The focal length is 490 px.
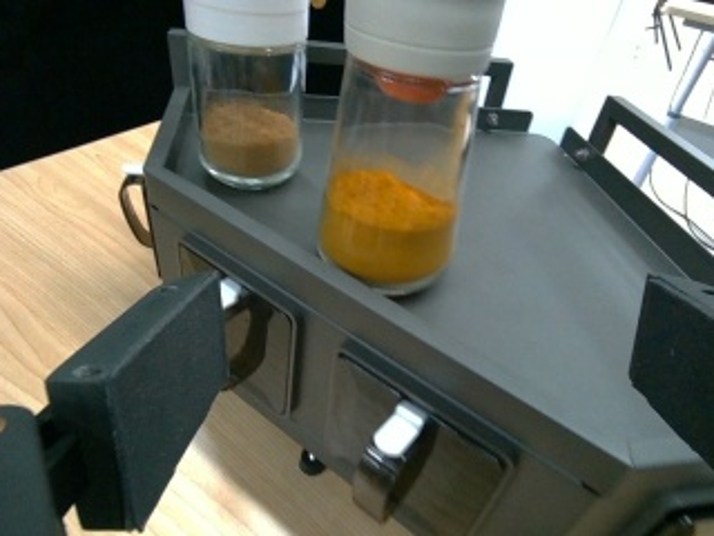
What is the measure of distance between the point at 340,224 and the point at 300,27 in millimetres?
105

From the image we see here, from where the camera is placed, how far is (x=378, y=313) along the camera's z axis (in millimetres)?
190

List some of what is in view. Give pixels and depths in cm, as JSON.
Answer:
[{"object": "brown spice jar", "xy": [248, 101], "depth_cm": 24.9}, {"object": "dark drawer rack", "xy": [583, 311], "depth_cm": 23.5}, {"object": "orange spice jar", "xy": [404, 144], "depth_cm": 18.2}, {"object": "drawer handle", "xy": [387, 445], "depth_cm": 18.4}]

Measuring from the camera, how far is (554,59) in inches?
59.07

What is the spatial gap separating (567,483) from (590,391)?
0.04 metres

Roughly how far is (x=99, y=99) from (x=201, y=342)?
1421 mm

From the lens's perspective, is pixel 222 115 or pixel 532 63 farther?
pixel 532 63

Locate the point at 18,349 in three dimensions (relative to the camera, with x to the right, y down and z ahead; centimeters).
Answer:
(-23.0, 5.6, 34.3)

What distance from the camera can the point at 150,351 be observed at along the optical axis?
2.93 inches

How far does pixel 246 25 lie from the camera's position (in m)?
0.22

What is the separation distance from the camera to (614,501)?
6.40 inches

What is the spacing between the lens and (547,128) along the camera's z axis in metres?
0.40

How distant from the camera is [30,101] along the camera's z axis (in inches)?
45.96

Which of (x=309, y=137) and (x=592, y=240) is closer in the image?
(x=592, y=240)

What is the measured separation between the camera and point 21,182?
0.49 metres

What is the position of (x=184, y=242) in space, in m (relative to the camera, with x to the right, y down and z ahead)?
(-0.088, -0.013, 0.252)

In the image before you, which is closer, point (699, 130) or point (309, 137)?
point (309, 137)

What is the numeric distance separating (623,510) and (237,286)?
0.19 m
